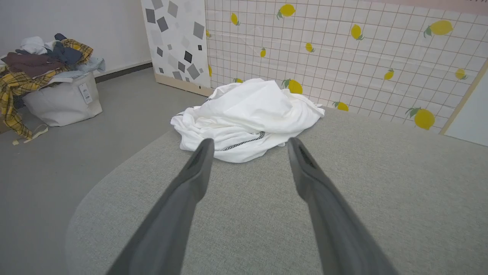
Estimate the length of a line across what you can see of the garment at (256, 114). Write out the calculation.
Physical span ≈ 24.7 cm
Edge pixels: (179, 146), (302, 95)
Span in pixels = √((302 − 179)² + (146 − 95)²) = 133 px
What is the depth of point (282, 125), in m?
0.309
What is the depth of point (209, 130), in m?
0.310
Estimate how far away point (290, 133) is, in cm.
32.7
